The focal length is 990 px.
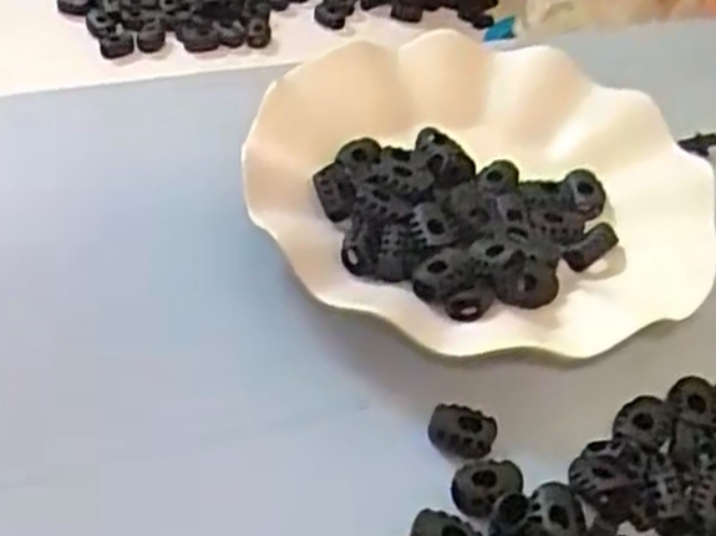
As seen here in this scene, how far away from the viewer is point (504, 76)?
446 millimetres

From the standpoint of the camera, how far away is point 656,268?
1.233 ft

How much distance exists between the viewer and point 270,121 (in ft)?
1.280

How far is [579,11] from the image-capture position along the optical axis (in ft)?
2.030

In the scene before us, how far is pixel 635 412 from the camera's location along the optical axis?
0.345 metres

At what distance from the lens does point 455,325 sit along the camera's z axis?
35.0 cm

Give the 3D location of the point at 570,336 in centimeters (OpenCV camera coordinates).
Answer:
(7.2, 2.3, 34.6)

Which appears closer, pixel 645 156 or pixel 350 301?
pixel 350 301

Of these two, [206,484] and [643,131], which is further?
[206,484]

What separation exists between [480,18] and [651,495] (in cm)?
42.8

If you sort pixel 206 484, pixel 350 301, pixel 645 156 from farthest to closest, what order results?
pixel 206 484, pixel 645 156, pixel 350 301

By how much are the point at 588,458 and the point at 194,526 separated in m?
0.292

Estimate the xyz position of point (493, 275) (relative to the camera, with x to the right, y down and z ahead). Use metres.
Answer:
(0.048, 0.003, 0.355)

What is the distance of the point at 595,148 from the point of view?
0.430 meters

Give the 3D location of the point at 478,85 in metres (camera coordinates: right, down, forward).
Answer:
(0.053, -0.081, 0.444)

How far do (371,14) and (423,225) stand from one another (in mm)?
327

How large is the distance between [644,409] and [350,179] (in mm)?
139

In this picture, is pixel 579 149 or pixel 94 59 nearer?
pixel 579 149

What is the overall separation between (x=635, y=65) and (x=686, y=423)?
21.1 centimetres

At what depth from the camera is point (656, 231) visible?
1.287ft

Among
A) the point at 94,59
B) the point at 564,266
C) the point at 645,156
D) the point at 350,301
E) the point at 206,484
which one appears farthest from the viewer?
the point at 94,59

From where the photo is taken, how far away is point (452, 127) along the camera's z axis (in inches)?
17.22

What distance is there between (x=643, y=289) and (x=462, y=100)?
0.124 metres
